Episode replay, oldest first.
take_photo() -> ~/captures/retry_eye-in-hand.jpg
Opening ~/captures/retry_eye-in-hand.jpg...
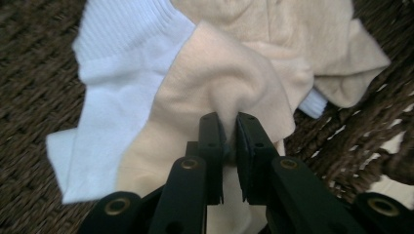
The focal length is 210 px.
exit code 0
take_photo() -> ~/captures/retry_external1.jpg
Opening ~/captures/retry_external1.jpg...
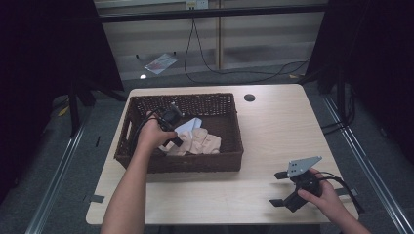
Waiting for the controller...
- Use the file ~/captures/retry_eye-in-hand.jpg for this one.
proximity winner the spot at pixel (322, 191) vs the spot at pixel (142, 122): The spot at pixel (322, 191).
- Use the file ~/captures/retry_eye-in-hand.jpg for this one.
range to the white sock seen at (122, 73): 5.5 inches.
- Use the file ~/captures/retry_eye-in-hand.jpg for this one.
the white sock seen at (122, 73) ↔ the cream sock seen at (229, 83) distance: 3.0 inches.
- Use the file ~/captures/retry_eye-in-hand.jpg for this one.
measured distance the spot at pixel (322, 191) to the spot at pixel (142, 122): 4.6 inches.
